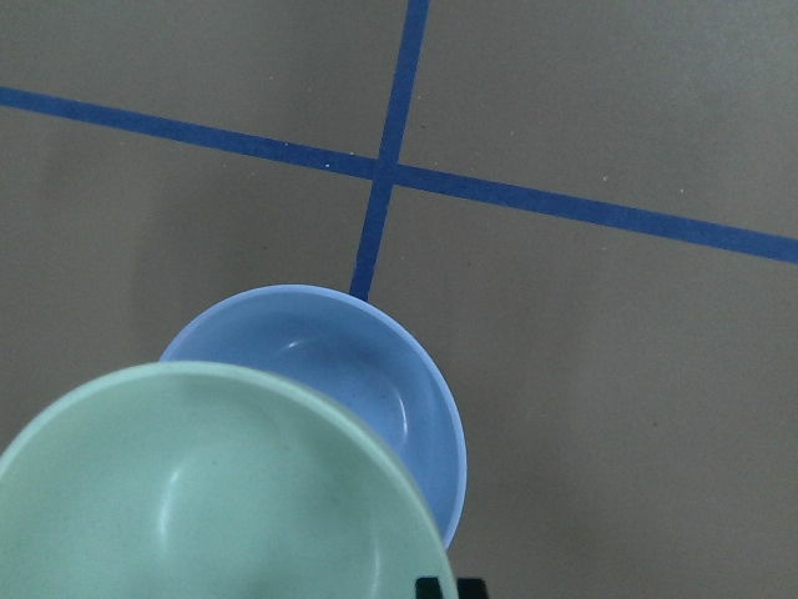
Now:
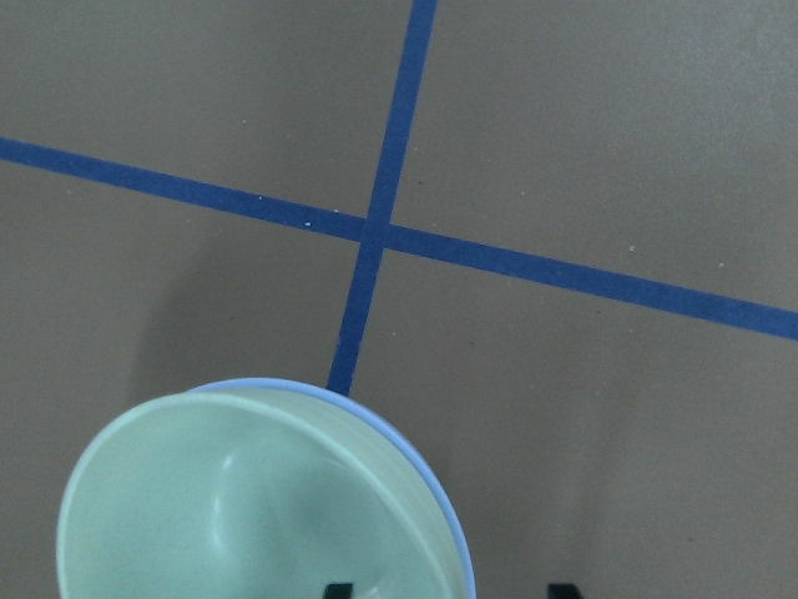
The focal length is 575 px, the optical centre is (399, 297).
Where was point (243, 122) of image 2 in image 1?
[270, 79]
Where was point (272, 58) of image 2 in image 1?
[293, 21]
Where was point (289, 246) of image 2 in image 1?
[312, 185]
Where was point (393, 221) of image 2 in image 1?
[401, 161]
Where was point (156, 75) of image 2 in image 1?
[193, 39]
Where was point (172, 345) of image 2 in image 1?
[215, 272]
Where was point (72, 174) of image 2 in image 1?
[124, 128]
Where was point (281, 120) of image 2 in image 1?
[302, 75]
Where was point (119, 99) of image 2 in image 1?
[161, 61]
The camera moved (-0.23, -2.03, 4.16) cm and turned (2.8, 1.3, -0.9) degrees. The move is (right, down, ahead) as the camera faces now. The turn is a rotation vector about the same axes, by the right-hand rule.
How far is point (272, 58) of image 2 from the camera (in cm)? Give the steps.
Same point in image 1: (293, 21)
Lens distortion: small
Without the rotation = (293, 21) rotated by (-2.8, -1.3, 0.9) degrees = (286, 52)
Parallax in x = 286 - 272 = 14 px
Pixels from centre = 286 - 399 = -113 px
Depth = (focal length * move right - pixels from centre * move ahead) / parallax = (575 * (-0.23) - (-113) * 4.16) / 14 = (-132.25 - (-470.08)) / 14 = 337.83 / 14 = 24.1 cm
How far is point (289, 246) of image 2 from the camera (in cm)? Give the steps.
Same point in image 1: (312, 185)
Lens distortion: small
Without the rotation = (312, 185) rotated by (-2.8, -1.3, 0.9) degrees = (301, 212)
Parallax in y = 212 - 246 = -34 px
Pixels from centre = 212 - 297 = -85 px
Depth = (focal length * move down - pixels from centre * move ahead) / parallax = (575 * (-2.03) - (-85) * 4.16) / (-34) = (-1167.25 - (-353.6)) / (-34) = -813.65 / (-34) = 23.9 cm
